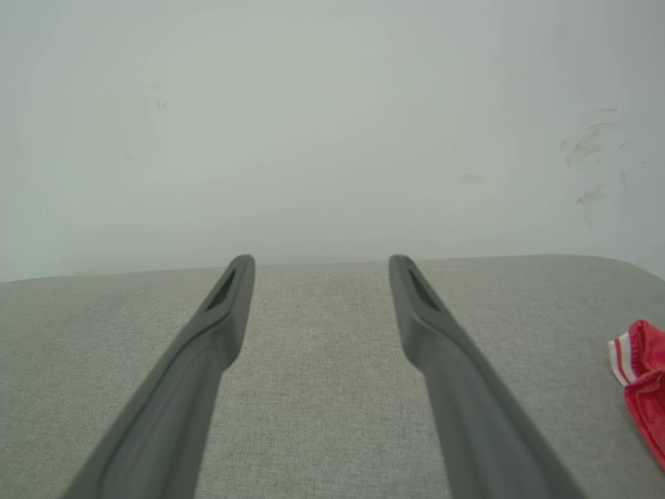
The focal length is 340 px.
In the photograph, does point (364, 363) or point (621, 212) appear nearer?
point (364, 363)

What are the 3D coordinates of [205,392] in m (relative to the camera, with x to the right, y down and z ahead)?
(-0.026, 0.030, 0.069)

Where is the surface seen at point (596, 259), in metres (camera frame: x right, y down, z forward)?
(0.363, 0.014, 0.473)

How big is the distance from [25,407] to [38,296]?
0.282m

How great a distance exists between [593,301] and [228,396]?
379mm

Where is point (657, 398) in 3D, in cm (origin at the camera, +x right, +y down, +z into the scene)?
(21.0, 9.6, 21.7)

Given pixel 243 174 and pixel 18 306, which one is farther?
pixel 243 174

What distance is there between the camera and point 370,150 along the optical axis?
613 millimetres

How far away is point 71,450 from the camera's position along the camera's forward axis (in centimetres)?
23.8

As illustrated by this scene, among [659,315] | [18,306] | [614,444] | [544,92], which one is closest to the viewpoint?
[614,444]

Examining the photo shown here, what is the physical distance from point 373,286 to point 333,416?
7.59 inches

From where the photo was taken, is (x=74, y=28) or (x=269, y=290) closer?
(x=269, y=290)

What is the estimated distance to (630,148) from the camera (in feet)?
1.886

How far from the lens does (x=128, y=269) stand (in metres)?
0.781

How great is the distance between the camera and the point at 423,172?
621 millimetres

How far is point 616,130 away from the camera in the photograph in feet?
1.854

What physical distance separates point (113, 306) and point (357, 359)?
1.092 feet

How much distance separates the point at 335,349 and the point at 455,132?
0.453 metres

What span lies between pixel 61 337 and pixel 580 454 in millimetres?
492

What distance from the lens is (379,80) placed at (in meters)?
0.564

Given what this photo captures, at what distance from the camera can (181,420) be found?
0.061 m

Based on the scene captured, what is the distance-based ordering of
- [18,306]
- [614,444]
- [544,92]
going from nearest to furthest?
[614,444] → [18,306] → [544,92]

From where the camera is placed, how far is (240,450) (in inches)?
9.13
